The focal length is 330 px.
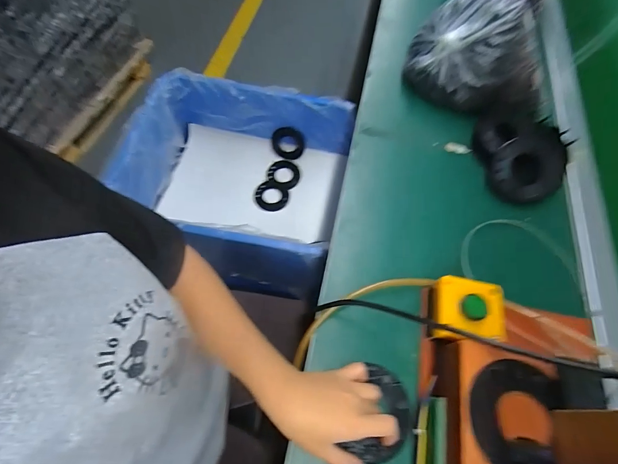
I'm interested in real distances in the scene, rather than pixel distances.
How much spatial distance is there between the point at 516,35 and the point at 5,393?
27.01 inches

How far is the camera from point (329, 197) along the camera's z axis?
942 millimetres

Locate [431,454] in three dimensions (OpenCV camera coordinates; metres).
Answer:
(0.120, 0.217, 0.323)

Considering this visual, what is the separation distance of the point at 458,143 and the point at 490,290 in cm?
27.7

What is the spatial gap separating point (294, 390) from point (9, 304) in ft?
0.79

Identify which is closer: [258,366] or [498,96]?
[258,366]

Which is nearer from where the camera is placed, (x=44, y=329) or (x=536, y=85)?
(x=44, y=329)

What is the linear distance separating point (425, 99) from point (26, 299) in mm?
592

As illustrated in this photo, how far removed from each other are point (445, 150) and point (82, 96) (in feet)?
4.24

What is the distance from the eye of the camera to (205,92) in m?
0.83

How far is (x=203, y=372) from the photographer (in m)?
0.36

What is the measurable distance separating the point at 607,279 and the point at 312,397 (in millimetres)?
638

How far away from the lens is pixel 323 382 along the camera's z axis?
1.112 ft

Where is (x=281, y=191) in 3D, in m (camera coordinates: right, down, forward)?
(-0.076, -0.111, 0.906)

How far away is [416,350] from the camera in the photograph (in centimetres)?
40.4

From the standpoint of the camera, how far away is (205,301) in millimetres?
360

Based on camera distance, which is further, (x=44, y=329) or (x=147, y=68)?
(x=147, y=68)

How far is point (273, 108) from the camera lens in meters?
0.82

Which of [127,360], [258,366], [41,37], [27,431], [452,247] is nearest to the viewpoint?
[27,431]

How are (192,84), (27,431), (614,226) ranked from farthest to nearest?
(192,84), (614,226), (27,431)

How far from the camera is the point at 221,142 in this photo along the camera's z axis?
939 millimetres

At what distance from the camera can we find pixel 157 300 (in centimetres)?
28.5

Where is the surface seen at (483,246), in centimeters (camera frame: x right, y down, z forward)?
(26.1, 2.2, 49.5)
